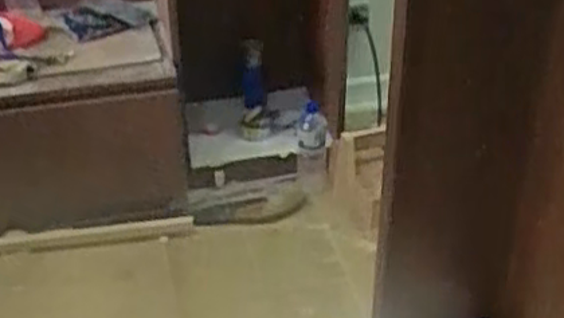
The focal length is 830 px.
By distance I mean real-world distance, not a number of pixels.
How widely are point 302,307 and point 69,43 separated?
72.3cm

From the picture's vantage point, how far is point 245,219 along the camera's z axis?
6.363 ft

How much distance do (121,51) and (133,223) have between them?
15.05 inches

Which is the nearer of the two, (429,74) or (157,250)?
(429,74)

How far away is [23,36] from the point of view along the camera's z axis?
5.872 ft

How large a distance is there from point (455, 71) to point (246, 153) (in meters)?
1.552

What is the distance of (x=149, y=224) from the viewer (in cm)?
184.1

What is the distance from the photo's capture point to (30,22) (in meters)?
1.799

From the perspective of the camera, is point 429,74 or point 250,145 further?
point 250,145

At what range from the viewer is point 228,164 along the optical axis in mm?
1988

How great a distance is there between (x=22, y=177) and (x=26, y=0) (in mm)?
393

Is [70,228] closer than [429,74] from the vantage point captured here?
No

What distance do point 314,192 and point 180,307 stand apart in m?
0.412

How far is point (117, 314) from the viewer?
5.707 feet

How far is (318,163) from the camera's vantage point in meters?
1.937

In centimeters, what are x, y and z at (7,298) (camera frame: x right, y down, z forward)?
(-54.3, 27.8, 170.7)

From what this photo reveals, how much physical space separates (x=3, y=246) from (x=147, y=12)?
1.849 ft

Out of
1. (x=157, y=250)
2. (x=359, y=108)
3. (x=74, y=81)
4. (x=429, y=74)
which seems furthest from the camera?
(x=359, y=108)

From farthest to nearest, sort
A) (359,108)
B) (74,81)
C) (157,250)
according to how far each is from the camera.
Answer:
(359,108)
(157,250)
(74,81)

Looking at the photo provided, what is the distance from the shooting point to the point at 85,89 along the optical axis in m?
1.651

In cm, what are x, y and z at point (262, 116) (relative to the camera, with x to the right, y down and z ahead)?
(-4.5, -10.2, 197.1)

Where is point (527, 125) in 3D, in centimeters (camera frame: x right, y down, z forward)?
(15.0, -2.1, 50.0)

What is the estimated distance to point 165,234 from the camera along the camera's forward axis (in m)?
1.859
